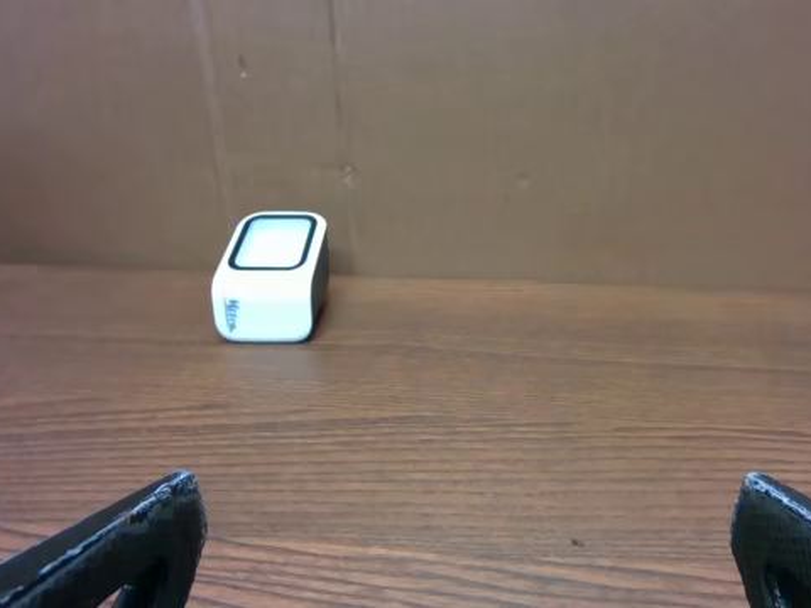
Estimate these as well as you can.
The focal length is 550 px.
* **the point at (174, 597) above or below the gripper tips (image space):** below
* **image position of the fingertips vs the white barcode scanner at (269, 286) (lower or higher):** lower
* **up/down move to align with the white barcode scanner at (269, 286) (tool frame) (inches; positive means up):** -4.6
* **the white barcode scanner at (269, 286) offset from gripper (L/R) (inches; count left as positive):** +6.9
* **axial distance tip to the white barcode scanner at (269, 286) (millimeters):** 375
